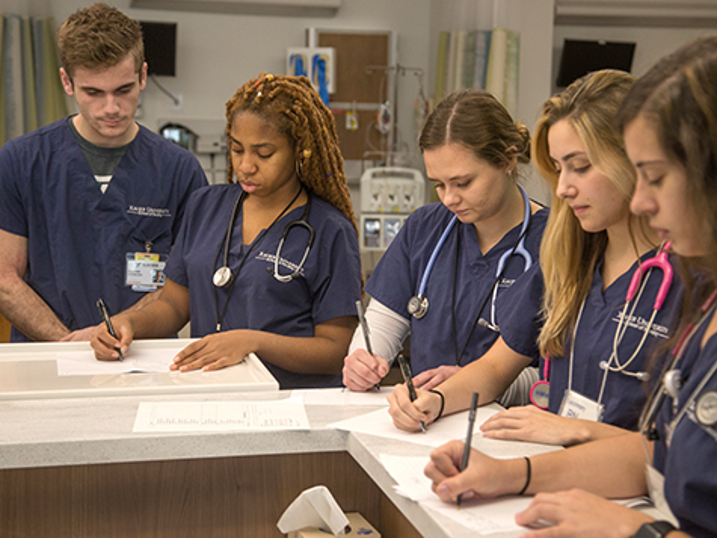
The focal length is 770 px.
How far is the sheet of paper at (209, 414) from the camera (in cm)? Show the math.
Opposite edges: (134, 418), (306, 413)
Real size ~ 29.9 cm
Size in pixels = sqrt((306 - 134)**2 + (418 - 413)**2) = 172 px
Depth = focal length * real size / size in pixels = 770 * 29.9 / 172 = 133.9 cm
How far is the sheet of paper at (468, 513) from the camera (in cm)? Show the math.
Opposite edges: (379, 455), (522, 510)
Real size ~ 20.0 cm
Size in pixels = sqrt((522 - 379)**2 + (510 - 455)**2) = 153 px
Depth = focal length * real size / size in pixels = 770 * 20.0 / 153 = 100.7 cm
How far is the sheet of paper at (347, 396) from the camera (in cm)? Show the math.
Opposite edges: (291, 395), (387, 395)
Real size ~ 19.2 cm
Size in pixels = 387 - 291 = 96 px
Depth = focal length * real size / size in pixels = 770 * 19.2 / 96 = 154.0 cm
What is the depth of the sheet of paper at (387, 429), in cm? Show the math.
Opposite edges: (329, 426), (482, 423)
Real size ~ 26.5 cm
Size in pixels = sqrt((482 - 329)**2 + (426 - 423)**2) = 153 px
Depth = focal length * real size / size in pixels = 770 * 26.5 / 153 = 133.4 cm
